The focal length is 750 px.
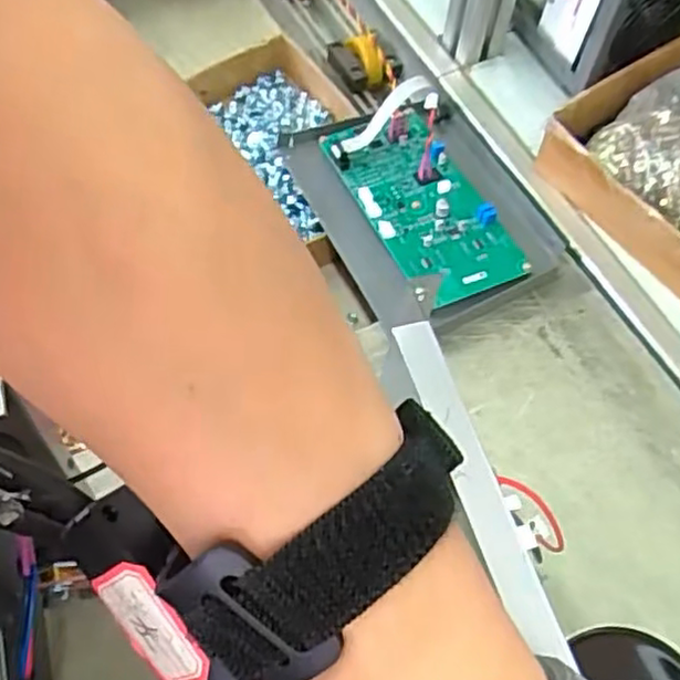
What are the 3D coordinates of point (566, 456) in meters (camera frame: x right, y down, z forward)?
(0.152, 0.079, 0.495)

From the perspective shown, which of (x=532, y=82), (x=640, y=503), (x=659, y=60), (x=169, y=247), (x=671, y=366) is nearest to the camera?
(x=169, y=247)

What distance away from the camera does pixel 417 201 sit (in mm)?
594

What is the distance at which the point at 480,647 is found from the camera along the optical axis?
15.7 centimetres

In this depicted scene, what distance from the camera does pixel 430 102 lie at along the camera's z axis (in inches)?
23.05

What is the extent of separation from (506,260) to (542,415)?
12.2cm

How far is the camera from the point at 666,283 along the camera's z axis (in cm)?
54.6

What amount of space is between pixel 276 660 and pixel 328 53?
25.62 inches

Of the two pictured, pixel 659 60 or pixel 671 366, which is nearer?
pixel 671 366

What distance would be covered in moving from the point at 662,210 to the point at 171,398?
1.569 ft

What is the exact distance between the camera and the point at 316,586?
5.71 inches

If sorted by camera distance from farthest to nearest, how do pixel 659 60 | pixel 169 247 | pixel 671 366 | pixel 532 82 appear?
1. pixel 532 82
2. pixel 659 60
3. pixel 671 366
4. pixel 169 247

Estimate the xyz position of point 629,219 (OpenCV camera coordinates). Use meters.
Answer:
(0.208, -0.084, 0.547)

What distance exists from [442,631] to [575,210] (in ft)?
1.621

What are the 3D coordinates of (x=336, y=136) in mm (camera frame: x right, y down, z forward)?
(-2, -166, 638)

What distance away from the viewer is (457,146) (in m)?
0.647

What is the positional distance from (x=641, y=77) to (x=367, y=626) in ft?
1.861

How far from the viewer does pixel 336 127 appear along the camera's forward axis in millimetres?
653

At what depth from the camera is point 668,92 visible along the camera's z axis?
59.2 cm

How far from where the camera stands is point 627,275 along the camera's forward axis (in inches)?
22.38

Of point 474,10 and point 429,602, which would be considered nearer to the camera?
point 429,602

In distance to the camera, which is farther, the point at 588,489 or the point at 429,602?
the point at 588,489

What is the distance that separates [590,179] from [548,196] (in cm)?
4.3
